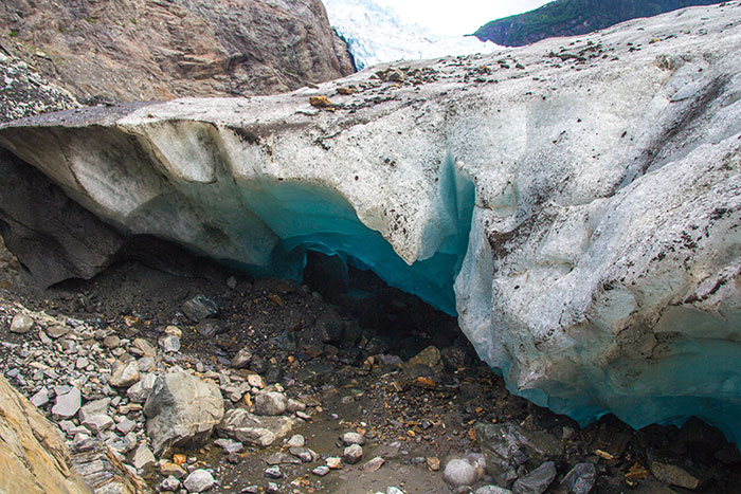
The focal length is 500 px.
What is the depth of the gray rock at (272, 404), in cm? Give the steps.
Endpoints: (253, 403), (287, 403)
True span ≈ 23.4 cm
Span in pixels = 287 - 253 = 34 px
Distance from the camera = focal length × true span / span in pixels = 500 × 23.4 / 34 = 344.1 cm
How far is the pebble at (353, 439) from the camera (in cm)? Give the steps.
Endpoints: (340, 439), (364, 438)
True span ≈ 15.4 cm
Span in pixels = √((364 - 340)² + (439 - 438)²) = 24 px
Distance from the camera = focal length × true span / span in pixels = 500 × 15.4 / 24 = 320.8 cm
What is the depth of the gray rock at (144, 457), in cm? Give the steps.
Endpoints: (150, 449), (133, 467)
True span ≈ 13.8 cm
Span in pixels = √((150 - 133)² + (467 - 449)²) = 25 px
Distance from the camera = focal length × true span / span in pixels = 500 × 13.8 / 25 = 276.0 cm
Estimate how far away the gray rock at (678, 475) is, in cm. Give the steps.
Endpoints: (650, 469), (700, 481)
True span ≈ 26.8 cm
Span in pixels = √((700 - 650)² + (481 - 469)²) = 51 px
Distance from the camera = focal length × true span / span in pixels = 500 × 26.8 / 51 = 262.7 cm
